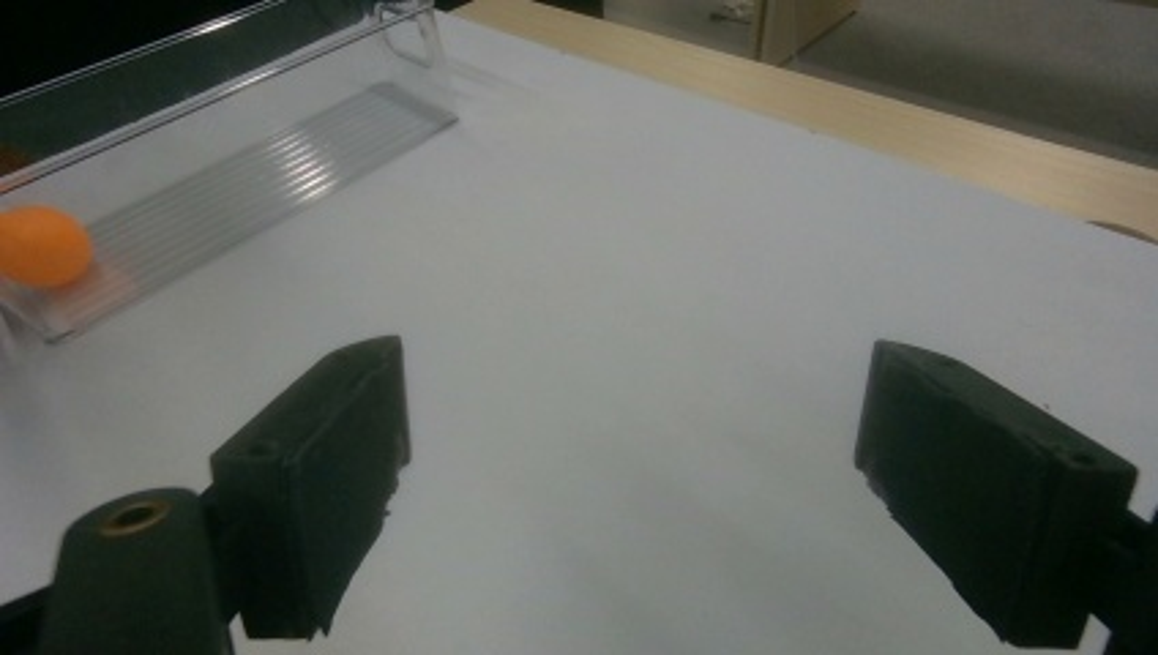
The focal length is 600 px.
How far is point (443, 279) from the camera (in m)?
0.29
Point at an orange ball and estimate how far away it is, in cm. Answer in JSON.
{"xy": [45, 246], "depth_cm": 28.7}
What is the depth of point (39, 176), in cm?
31.1
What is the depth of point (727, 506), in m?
0.20
